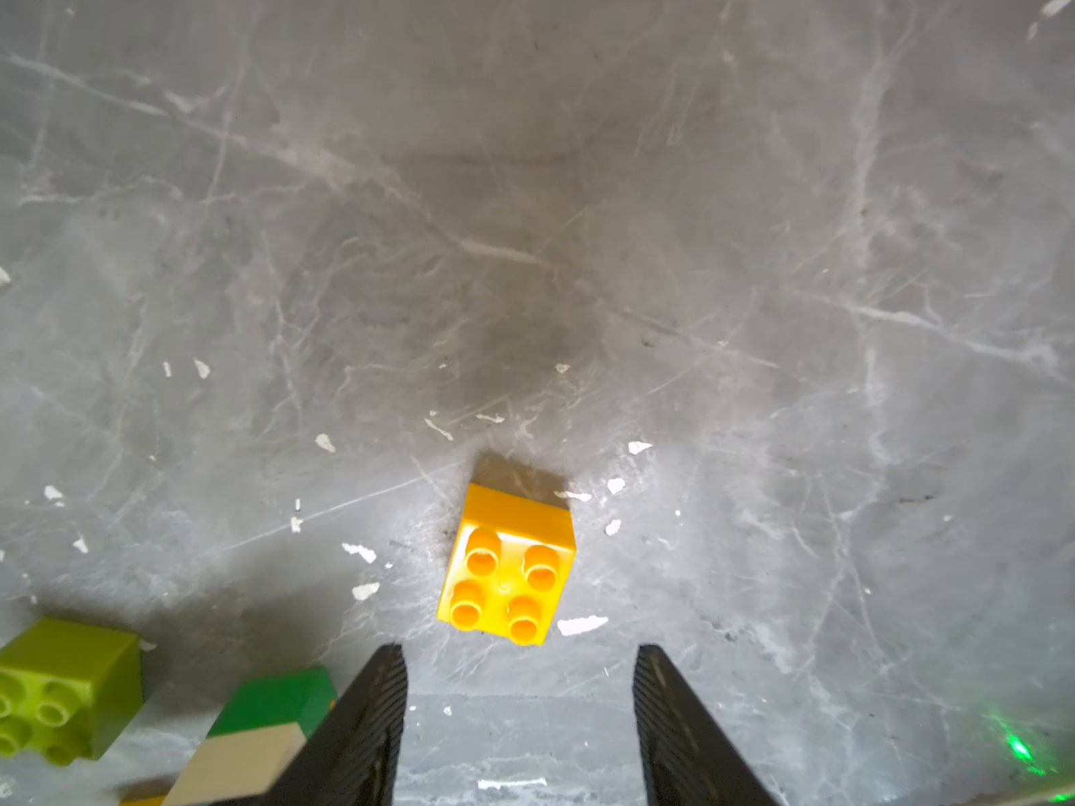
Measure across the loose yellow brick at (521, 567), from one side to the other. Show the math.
True size: about 3.1 cm
Edges: (454, 550), (567, 579)
Size in pixels = sqrt((567 - 454)^2 + (579 - 550)^2) = 117 px
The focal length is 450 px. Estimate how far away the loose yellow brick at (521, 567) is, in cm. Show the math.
Depth = focal length * true size / size in pixels = 450 * 3.1 / 117 = 11.9 cm
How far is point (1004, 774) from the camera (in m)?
0.175
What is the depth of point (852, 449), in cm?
13.7
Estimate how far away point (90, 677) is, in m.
0.139
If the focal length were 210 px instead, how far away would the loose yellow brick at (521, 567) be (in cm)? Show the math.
Depth = focal length * true size / size in pixels = 210 * 3.1 / 117 = 5.6 cm
